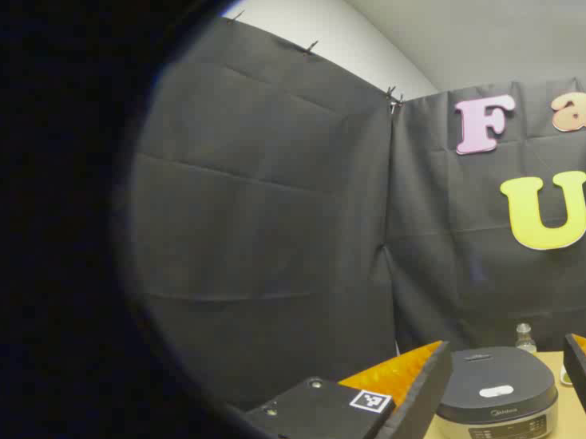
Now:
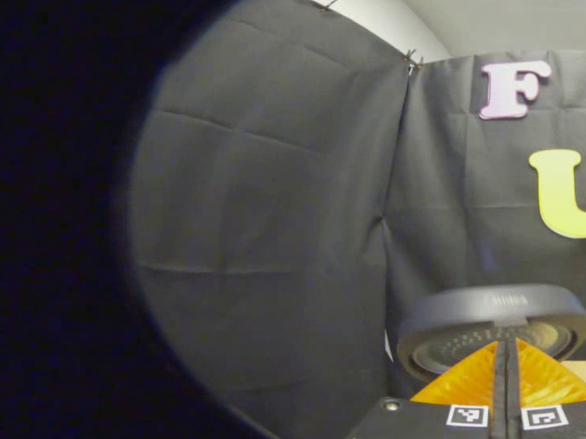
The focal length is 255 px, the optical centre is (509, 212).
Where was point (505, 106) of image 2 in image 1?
[477, 141]
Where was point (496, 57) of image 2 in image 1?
[467, 94]
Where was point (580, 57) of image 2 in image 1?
[541, 86]
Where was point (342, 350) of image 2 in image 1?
[361, 357]
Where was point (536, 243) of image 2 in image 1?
[512, 257]
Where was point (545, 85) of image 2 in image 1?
[511, 117]
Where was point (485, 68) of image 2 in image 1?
[458, 105]
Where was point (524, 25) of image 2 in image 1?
[494, 47]
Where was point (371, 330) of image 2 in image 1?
[384, 337]
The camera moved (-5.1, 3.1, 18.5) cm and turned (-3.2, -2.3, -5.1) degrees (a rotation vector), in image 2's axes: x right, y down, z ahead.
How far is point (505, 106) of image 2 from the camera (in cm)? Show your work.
Same point in image 1: (477, 141)
Lens distortion: too large to triangulate
Depth by eye ≈ 93.7 cm
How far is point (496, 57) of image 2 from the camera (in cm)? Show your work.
Same point in image 1: (467, 94)
Lens distortion: too large to triangulate
Depth by eye ≈ 103.3 cm
